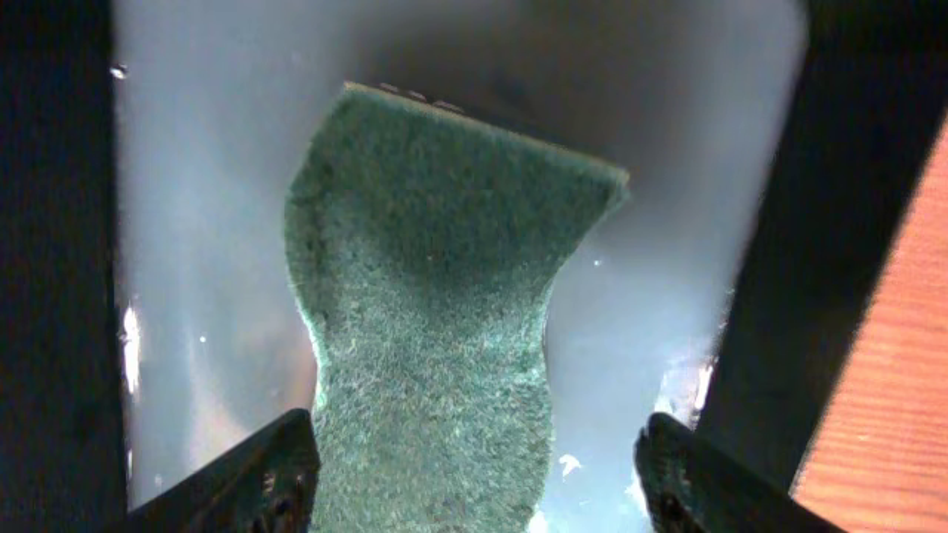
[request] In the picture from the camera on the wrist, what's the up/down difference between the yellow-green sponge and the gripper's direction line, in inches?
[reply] Up 1.1 inches
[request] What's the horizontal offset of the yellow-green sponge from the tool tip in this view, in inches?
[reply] Left 0.3 inches
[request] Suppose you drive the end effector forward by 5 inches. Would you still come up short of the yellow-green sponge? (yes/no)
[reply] No
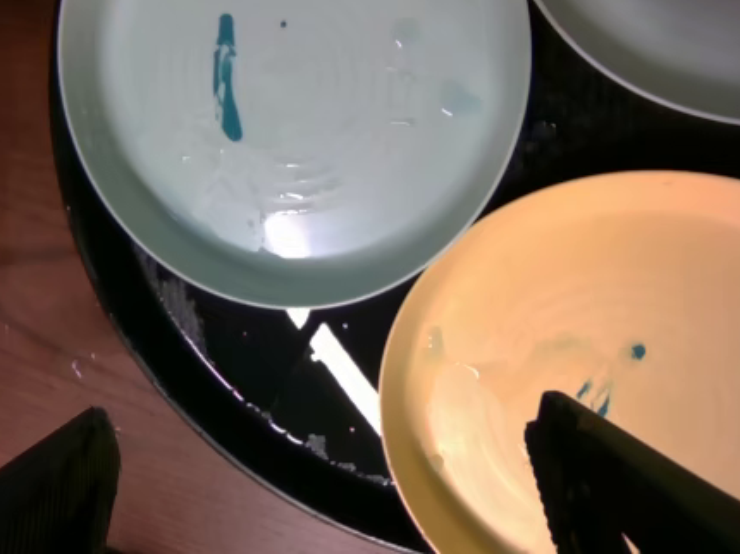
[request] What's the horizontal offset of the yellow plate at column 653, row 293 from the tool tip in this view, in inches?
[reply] Right 5.0 inches
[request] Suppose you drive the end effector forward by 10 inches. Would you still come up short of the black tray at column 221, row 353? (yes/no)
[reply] No
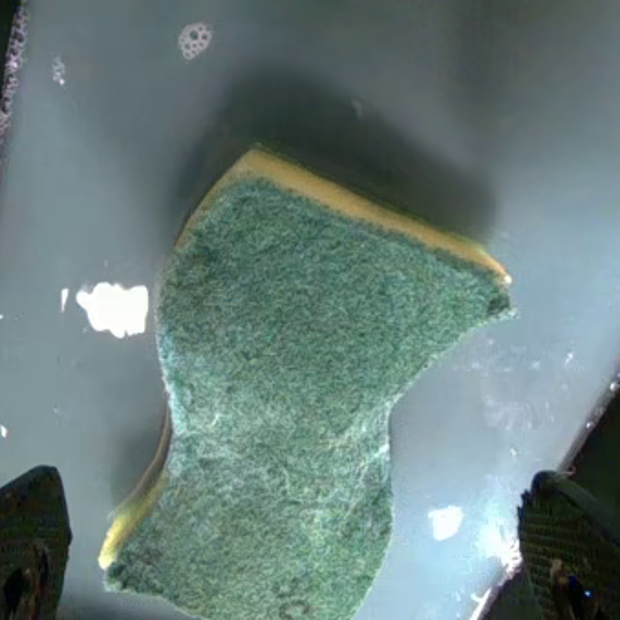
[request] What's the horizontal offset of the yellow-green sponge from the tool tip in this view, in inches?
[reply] Right 0.2 inches
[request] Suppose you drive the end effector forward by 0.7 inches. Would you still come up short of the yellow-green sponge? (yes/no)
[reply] Yes
